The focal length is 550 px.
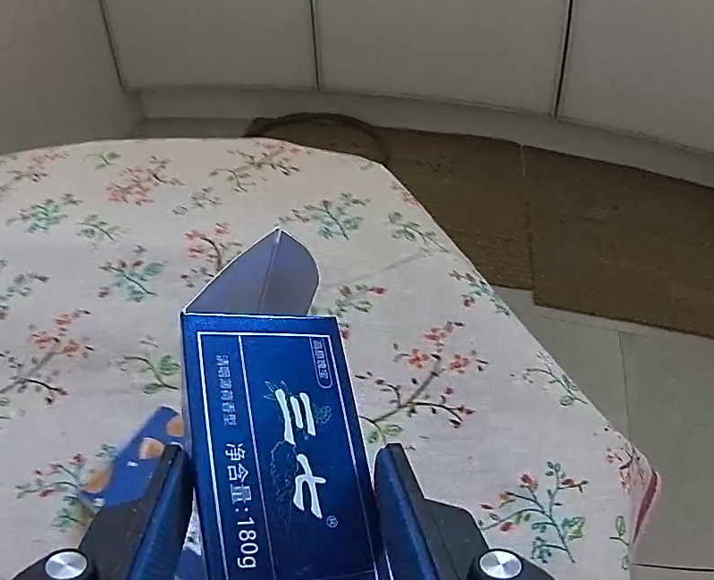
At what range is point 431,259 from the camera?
307mm

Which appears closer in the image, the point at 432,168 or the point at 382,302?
the point at 382,302

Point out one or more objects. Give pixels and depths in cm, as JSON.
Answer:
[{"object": "long dark blue carton", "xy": [296, 523], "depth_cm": 10.8}]

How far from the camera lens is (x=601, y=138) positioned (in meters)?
0.855

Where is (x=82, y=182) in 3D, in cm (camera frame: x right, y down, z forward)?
(-20.0, -8.2, 36.7)

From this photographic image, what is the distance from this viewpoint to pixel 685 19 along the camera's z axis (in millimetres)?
656

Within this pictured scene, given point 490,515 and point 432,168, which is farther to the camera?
point 432,168

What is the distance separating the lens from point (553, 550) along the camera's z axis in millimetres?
192

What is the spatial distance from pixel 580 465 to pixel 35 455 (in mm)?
252

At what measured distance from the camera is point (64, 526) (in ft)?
0.645

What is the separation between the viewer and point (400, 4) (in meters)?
0.765

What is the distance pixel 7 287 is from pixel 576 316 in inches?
23.54

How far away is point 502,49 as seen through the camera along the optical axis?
2.561 ft

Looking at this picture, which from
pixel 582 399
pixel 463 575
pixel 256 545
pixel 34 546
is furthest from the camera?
pixel 582 399

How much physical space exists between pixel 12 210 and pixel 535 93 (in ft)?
2.502

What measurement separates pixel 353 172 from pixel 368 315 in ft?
0.438

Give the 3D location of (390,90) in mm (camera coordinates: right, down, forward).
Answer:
(62, -331, 879)

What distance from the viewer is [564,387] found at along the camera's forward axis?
25.3 cm
